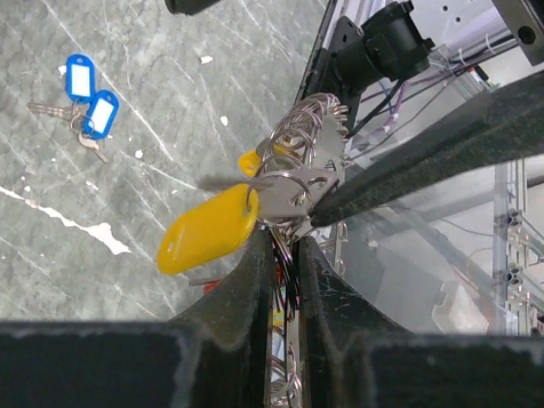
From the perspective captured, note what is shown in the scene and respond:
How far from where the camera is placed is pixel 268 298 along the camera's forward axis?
106 mm

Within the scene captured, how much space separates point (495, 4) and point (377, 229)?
0.502m

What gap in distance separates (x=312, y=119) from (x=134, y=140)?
285 mm

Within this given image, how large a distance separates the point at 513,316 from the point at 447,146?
2.589 feet

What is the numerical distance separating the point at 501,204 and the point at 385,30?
0.521 meters

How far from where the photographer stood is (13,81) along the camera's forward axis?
1.188ft

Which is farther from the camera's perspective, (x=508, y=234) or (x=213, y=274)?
(x=508, y=234)

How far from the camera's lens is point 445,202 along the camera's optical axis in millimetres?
750

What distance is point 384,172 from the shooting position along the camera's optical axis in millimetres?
103

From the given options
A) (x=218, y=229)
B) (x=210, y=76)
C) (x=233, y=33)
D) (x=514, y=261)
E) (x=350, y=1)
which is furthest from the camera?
(x=514, y=261)

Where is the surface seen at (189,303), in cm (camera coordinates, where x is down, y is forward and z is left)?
(8.8, 40.5, 7.3)

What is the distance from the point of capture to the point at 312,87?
22.61 inches

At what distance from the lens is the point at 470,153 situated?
0.093m

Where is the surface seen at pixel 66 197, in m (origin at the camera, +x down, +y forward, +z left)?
(-0.006, 0.365, 0.164)

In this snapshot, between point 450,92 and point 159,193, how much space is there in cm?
72.0

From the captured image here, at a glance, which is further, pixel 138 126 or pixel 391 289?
pixel 391 289

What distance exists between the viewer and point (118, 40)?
0.427 metres

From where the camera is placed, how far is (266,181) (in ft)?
0.474

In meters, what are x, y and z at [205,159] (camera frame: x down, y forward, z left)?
(-0.045, 0.453, 0.067)

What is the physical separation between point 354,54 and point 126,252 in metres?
0.373

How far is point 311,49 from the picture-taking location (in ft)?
1.970

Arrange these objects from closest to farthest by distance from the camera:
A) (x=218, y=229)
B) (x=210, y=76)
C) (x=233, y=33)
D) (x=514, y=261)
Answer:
(x=218, y=229), (x=210, y=76), (x=233, y=33), (x=514, y=261)

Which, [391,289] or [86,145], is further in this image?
[391,289]
